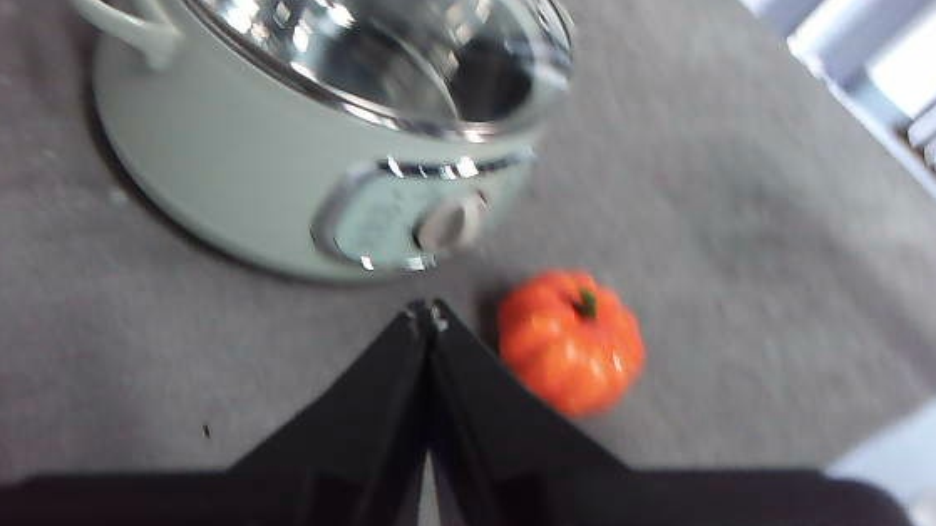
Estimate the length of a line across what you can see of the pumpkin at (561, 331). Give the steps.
Real span ≈ 8.1 cm
Edge pixels: (517, 287), (623, 393)
Span in pixels = √((623 − 517)² + (393 − 287)²) = 150 px
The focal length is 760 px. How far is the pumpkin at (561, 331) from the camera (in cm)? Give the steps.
Depth = focal length × real span ÷ span in pixels = 760 × 8.1 ÷ 150 = 41.0 cm
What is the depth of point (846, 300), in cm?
65.2
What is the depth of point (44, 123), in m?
0.42
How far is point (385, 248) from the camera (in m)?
0.38
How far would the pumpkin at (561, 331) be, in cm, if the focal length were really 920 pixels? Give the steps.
Depth = focal length × real span ÷ span in pixels = 920 × 8.1 ÷ 150 = 49.7 cm
